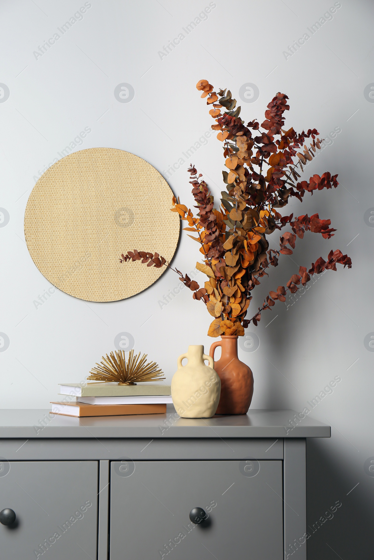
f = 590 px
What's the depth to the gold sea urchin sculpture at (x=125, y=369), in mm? That's 1275 millimetres.
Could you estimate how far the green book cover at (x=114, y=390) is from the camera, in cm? Estimated at 121.2 centimetres.
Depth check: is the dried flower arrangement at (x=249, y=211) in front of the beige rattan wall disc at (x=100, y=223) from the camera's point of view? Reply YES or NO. YES
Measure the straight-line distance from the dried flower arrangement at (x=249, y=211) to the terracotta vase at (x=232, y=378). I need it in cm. 35.6 centimetres
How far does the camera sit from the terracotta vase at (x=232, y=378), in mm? Roughly 1241 millimetres from the viewpoint.
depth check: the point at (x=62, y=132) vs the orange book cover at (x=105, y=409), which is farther Looks like the point at (x=62, y=132).
